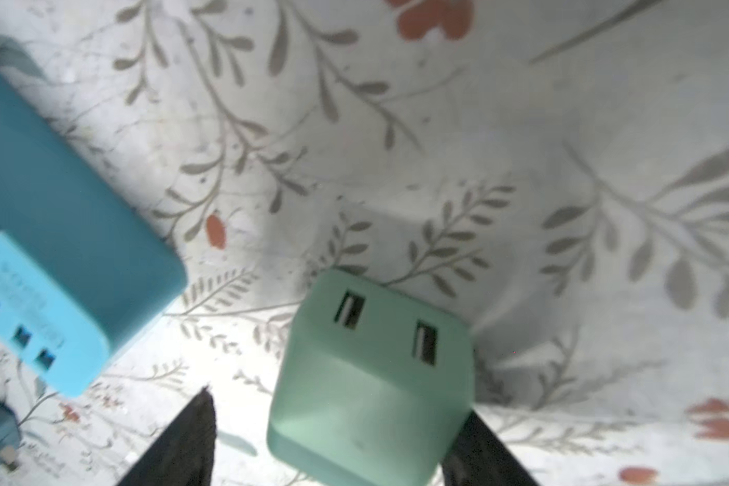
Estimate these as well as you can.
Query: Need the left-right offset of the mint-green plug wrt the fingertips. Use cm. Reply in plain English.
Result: I'd say 1.0 cm to the right.
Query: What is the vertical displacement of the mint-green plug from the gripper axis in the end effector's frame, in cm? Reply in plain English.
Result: 2.1 cm up.
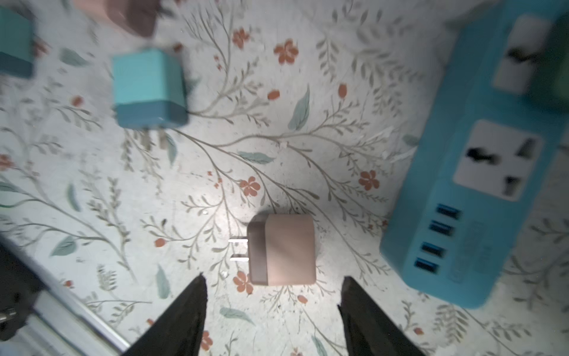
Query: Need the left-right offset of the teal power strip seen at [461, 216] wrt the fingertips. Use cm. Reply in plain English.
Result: I'd say 10.6 cm to the right.
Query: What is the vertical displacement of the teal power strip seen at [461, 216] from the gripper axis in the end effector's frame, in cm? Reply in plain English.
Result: 1.8 cm up.
